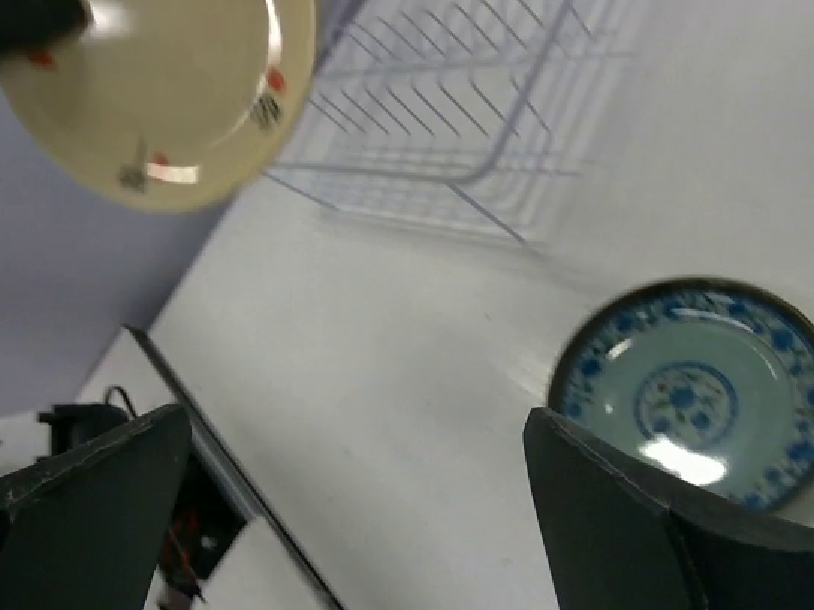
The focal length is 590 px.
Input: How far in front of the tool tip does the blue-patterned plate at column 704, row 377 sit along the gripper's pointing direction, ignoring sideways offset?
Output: 120 mm
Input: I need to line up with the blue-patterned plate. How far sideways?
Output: right 192 mm
